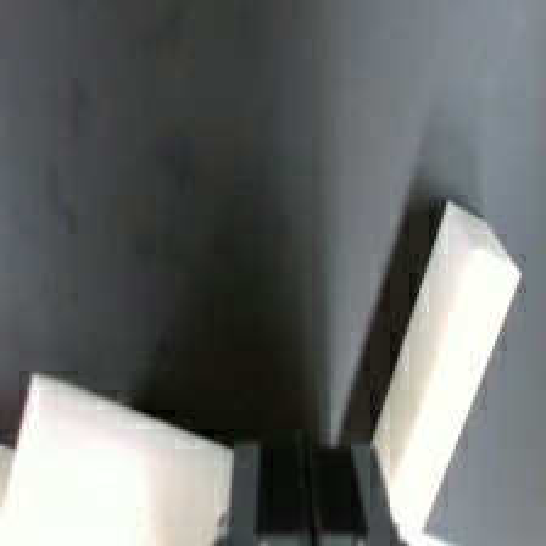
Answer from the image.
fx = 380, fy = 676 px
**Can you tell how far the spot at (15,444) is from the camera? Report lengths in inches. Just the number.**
8.5

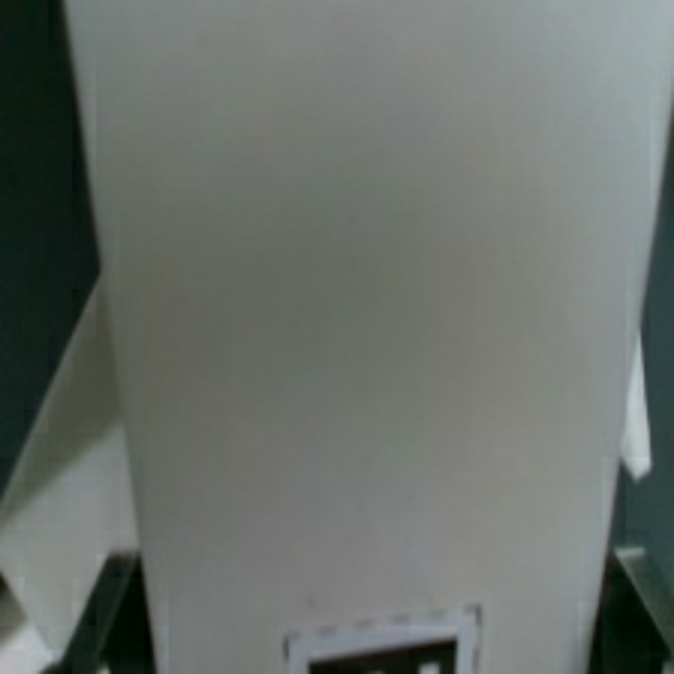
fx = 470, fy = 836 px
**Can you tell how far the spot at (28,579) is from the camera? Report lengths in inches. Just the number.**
5.2

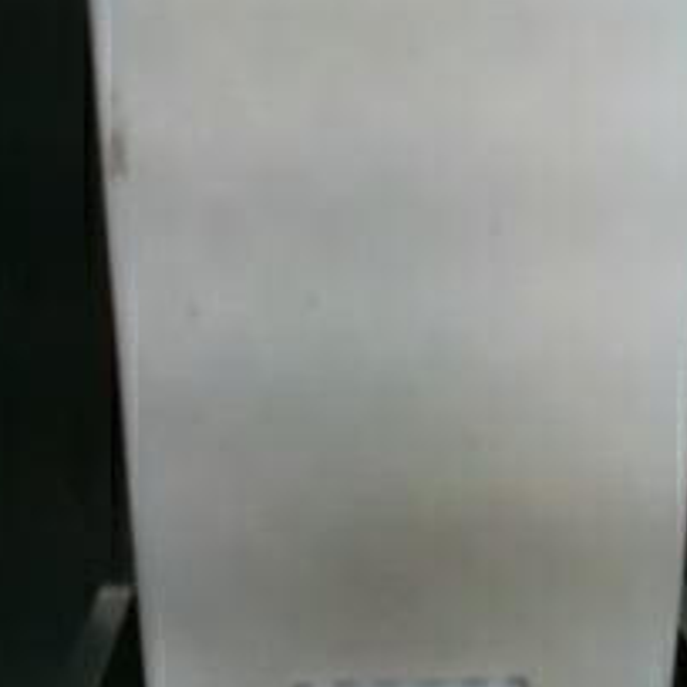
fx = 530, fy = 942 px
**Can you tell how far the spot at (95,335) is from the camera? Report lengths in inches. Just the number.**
8.4

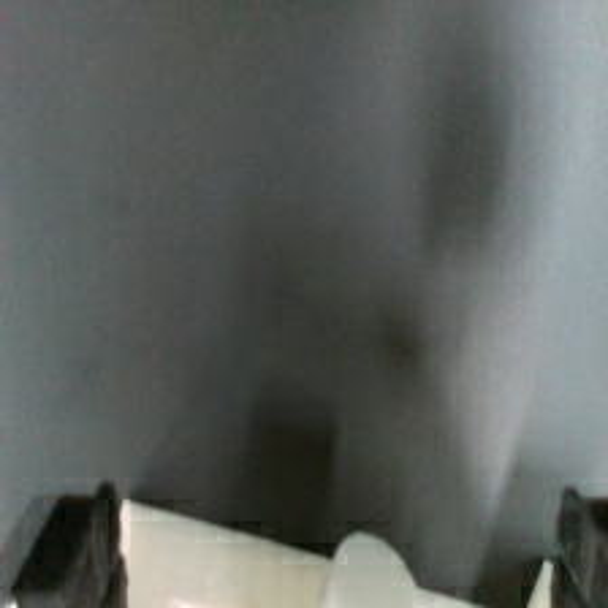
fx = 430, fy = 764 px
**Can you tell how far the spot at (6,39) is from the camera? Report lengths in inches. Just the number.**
3.5

